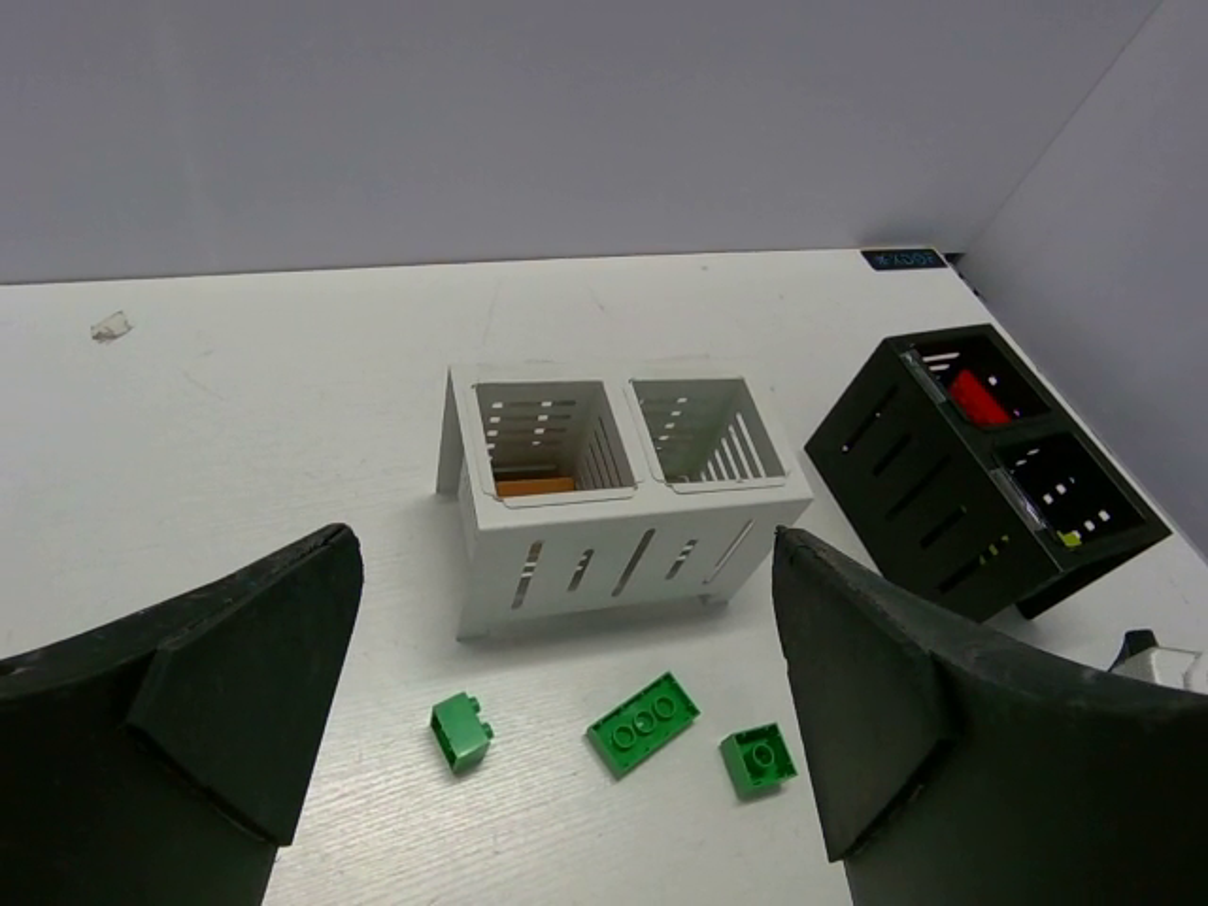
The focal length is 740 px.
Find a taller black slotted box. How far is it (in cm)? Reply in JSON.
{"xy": [984, 501], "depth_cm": 46.1}
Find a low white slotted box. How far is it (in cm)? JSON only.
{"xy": [676, 457], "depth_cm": 50.7}
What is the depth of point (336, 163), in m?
0.539
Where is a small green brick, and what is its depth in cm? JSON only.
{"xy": [661, 712], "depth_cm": 44.7}
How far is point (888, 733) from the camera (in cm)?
9.0
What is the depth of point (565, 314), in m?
0.643
